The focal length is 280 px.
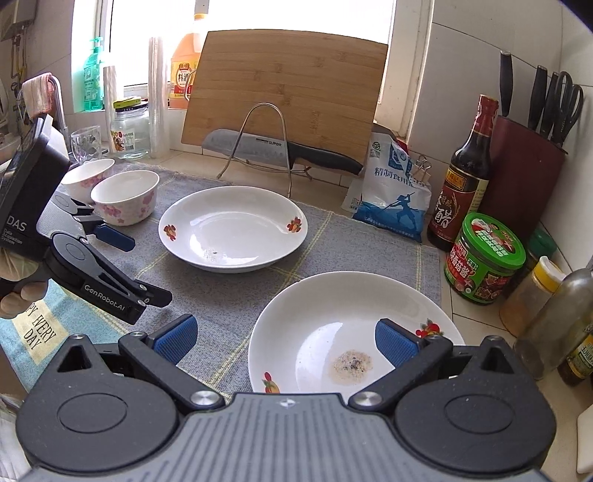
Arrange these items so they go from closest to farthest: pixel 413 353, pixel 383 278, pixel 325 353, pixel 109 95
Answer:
pixel 413 353 → pixel 325 353 → pixel 383 278 → pixel 109 95

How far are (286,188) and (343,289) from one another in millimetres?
274

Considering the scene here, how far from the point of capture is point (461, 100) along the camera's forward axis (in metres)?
0.336

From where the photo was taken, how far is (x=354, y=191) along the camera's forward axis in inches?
17.48

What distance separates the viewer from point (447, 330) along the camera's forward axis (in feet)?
0.686

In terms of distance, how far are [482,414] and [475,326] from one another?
290 mm

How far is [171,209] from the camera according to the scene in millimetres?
330

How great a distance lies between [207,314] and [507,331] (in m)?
0.356

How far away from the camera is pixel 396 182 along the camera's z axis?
38.5cm

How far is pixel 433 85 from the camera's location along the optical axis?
0.344 metres

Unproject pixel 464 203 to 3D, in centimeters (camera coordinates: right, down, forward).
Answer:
(24.5, -7.2, 32.5)

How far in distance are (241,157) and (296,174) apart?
12.1cm

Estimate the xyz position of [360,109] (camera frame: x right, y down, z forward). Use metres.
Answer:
(0.115, -0.233, 0.388)

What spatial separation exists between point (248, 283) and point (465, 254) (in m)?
0.260

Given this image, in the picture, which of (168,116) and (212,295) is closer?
(212,295)

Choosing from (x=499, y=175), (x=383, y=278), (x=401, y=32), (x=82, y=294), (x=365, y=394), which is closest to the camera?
(x=365, y=394)

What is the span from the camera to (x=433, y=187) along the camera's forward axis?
42.8 cm

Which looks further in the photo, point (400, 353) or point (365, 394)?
point (400, 353)

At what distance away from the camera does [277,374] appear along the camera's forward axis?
0.195 metres

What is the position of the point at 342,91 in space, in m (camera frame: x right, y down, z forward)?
(0.087, -0.266, 0.386)

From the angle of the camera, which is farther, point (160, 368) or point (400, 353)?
point (400, 353)

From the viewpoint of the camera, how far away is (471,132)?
0.292 metres

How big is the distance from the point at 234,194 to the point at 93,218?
0.204 m
